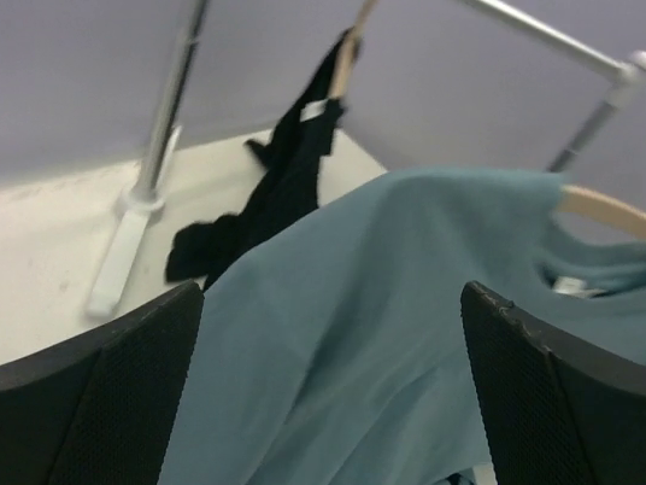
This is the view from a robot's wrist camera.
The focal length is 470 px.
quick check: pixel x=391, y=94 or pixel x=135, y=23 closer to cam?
pixel x=135, y=23
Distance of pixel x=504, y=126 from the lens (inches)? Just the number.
32.8
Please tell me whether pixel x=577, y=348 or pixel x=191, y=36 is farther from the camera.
pixel x=191, y=36
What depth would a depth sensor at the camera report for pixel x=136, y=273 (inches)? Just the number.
22.8
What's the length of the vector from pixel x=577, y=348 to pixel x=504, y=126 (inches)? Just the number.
32.6
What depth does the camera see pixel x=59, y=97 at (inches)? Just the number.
23.5
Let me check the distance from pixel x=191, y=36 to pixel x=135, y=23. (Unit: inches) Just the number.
6.6
